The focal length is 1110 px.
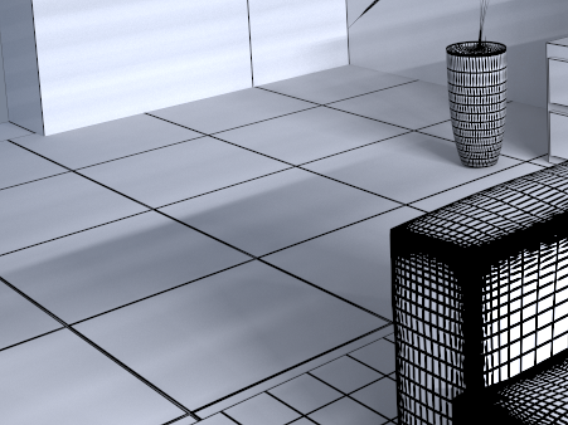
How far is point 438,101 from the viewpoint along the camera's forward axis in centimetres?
492

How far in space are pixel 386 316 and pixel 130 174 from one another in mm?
1568

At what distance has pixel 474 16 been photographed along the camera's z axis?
16.0 feet

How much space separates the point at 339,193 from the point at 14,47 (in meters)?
1.78

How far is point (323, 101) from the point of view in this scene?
5050mm

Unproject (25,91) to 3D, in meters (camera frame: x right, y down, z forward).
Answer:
(-1.10, -0.52, 4.86)

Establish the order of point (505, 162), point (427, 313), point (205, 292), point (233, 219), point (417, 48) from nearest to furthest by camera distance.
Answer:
point (427, 313) < point (205, 292) < point (233, 219) < point (505, 162) < point (417, 48)

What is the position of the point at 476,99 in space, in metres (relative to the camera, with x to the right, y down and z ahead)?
(0.68, -0.39, 3.87)

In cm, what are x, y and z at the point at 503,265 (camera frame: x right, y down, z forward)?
(38, 9, 196)

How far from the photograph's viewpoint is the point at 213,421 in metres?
2.57

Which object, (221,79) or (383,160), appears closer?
(383,160)

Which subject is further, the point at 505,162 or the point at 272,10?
the point at 272,10

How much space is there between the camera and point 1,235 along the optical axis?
12.3 ft

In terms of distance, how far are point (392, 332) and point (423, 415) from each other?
772 millimetres

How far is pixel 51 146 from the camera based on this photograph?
15.3 ft

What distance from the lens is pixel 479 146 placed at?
3.95m

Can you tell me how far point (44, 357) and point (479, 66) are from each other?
1.77 m

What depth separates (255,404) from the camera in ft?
8.62

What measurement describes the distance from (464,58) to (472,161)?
0.39 m

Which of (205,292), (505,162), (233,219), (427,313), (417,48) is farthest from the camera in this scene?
(417,48)

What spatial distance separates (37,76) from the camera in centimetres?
473

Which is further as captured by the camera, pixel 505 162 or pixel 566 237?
pixel 505 162

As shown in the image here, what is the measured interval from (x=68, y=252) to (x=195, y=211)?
0.46m
